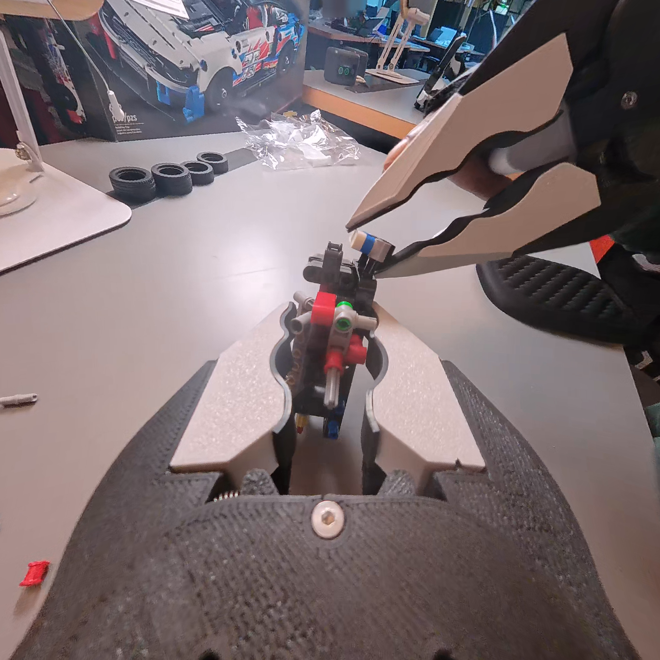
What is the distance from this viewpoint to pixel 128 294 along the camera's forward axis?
0.238 meters

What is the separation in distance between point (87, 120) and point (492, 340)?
611 mm

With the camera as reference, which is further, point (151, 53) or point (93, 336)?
point (151, 53)

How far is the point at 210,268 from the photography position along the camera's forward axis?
27.7cm

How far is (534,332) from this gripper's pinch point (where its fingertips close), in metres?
0.273

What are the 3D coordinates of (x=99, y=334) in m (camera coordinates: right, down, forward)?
(-0.174, 0.004, 0.209)

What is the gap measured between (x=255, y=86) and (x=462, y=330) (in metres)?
0.570

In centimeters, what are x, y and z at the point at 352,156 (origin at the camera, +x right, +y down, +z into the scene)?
(4.2, -32.8, 52.4)

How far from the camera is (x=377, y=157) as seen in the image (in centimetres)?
58.7

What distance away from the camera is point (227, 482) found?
0.063 meters

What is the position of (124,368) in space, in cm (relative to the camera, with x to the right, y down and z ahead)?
(-14.5, 2.7, 19.6)

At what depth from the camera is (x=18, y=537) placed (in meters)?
0.132

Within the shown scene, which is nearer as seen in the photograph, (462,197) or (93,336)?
(93,336)

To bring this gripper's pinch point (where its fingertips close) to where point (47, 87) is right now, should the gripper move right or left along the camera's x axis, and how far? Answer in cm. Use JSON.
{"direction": "left", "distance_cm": 37.5}

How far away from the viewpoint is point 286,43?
0.502m

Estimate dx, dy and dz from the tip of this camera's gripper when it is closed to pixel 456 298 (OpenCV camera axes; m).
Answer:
(0.146, -0.022, 0.168)

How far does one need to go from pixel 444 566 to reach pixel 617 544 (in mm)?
239

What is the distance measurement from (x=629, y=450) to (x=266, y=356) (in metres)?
0.314

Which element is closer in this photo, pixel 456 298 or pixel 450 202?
pixel 456 298

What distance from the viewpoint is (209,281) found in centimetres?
26.6

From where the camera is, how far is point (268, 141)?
19.64 inches

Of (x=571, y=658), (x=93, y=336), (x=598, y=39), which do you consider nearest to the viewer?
(x=571, y=658)

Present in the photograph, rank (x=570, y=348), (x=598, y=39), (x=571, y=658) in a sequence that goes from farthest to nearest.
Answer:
(x=570, y=348)
(x=598, y=39)
(x=571, y=658)

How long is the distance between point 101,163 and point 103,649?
0.505m

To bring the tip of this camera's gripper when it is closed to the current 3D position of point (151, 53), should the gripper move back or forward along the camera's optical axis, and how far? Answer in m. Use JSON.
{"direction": "forward", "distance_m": 0.231}

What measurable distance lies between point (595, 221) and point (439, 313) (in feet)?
0.583

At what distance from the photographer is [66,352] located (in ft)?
0.641
